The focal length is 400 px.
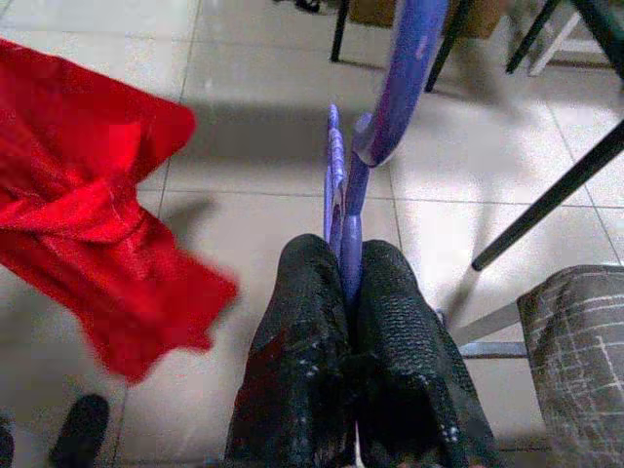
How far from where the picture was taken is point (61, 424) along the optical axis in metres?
0.649

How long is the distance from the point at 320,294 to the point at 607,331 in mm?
423

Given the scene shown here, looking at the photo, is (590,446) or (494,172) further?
(494,172)

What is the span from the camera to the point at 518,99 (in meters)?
1.114

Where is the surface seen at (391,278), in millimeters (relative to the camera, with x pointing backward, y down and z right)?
(-74, 9, 16)

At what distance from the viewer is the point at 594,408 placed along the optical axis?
0.376 metres

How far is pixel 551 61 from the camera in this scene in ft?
3.977

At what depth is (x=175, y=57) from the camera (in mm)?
1060

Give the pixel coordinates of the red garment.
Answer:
[89,235]

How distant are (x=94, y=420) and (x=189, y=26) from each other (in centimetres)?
102.8

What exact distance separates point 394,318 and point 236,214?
802 mm

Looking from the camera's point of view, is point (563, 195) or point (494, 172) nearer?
point (563, 195)

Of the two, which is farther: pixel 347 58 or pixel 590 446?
pixel 347 58

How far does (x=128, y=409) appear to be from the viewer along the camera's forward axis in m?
0.671

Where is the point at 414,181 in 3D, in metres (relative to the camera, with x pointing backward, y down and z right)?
(-0.937, -0.121, 0.254)

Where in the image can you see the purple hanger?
(390,88)

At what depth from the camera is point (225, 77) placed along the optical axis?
1033 mm

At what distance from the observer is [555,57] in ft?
3.996

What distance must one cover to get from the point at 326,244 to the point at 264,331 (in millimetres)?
25
